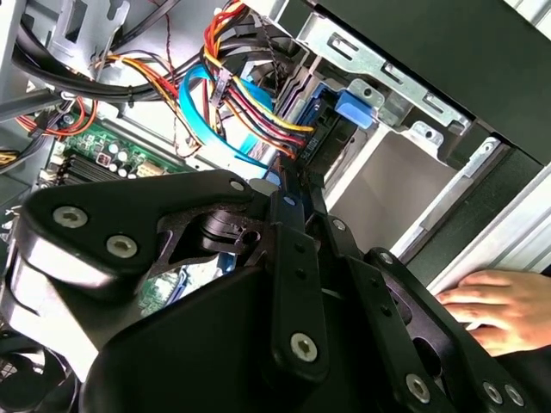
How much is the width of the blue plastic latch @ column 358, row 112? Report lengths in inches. 0.4 in
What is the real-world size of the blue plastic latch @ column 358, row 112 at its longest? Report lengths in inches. 0.7 in
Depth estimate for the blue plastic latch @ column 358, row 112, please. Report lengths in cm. 14.9 cm
